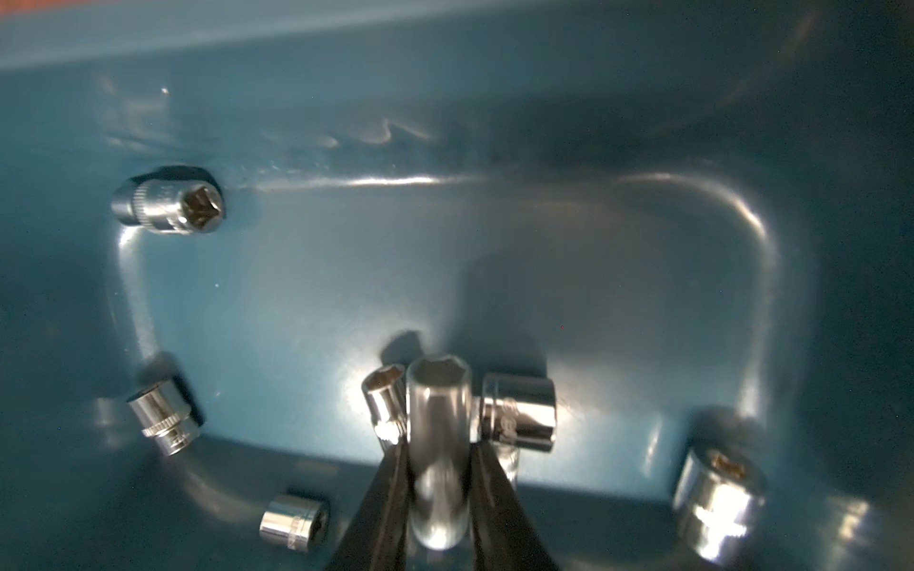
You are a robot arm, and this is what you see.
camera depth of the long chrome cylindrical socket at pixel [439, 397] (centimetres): 7.5
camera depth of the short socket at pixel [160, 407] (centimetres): 12.9
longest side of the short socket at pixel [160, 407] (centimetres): 2.7
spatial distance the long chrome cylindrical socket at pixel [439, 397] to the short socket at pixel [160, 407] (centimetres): 12.8
